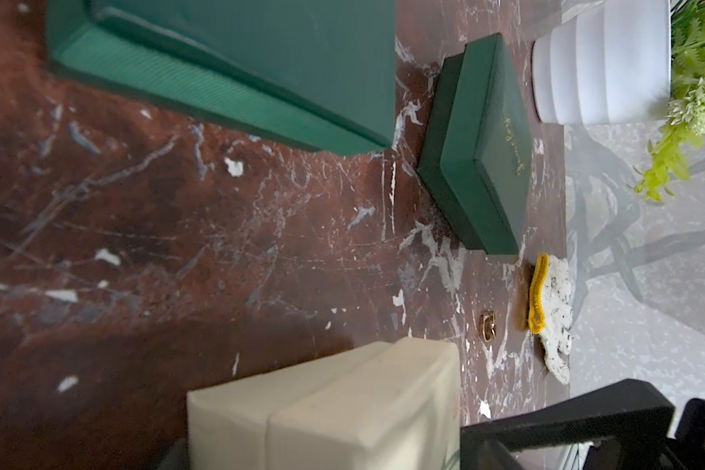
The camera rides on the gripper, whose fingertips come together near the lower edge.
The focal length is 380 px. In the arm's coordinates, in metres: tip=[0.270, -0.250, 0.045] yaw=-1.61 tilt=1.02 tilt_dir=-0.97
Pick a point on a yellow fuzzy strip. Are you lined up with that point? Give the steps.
Yellow fuzzy strip: at (538, 323)
Going straight down, the gripper lands at: (336, 462)
Offset right in the picture ≈ 0.356 m
Offset up in the picture ≈ -0.005 m (as if seen from straight overhead; perspective puts the point's pixel above the landing spot)
Picture right, in the arm's axes = (cos(yaw), sin(yaw)) = (cos(-1.61), sin(-1.61)) = (-0.039, -0.999)
Picture up, in the arm's axes = (-sin(yaw), cos(yaw)) = (0.999, -0.039)
Move = offset right · picture right + offset up · picture up = 0.356 · (-0.039, -0.999) + (-0.005) · (0.999, -0.039) = (-0.019, -0.355) m
Target = tip + move = (0.270, -0.250) + (-0.019, -0.355) = (0.251, -0.605) m
Distance to move = √((-0.019)² + (-0.355)²) = 0.356 m
Lined up (within 0.02 m)? 0.356 ≥ 0.02, so no
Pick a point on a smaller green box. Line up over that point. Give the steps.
Smaller green box: at (477, 152)
Going straight down, the gripper lands at: (336, 462)
Offset right in the picture ≈ 0.102 m
Offset up in the picture ≈ 0.096 m
Picture right, in the arm's axes = (cos(yaw), sin(yaw)) = (cos(-1.61), sin(-1.61)) = (-0.039, -0.999)
Picture up, in the arm's axes = (-sin(yaw), cos(yaw)) = (0.999, -0.039)
Move = offset right · picture right + offset up · picture up = 0.102 · (-0.039, -0.999) + 0.096 · (0.999, -0.039) = (0.092, -0.106) m
Target = tip + move = (0.270, -0.250) + (0.092, -0.106) = (0.362, -0.356) m
Distance to move = √(0.092² + (-0.106)²) = 0.140 m
Lined up before the move (within 0.02 m)? 0.140 ≥ 0.02, so no
